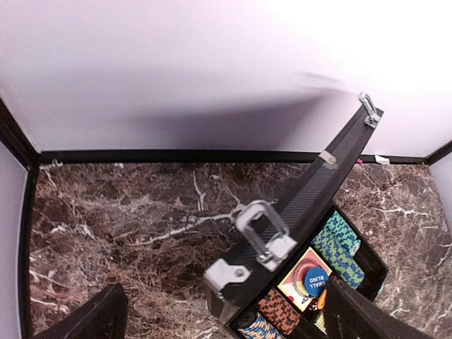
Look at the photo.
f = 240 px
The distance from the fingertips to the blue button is 314mm.
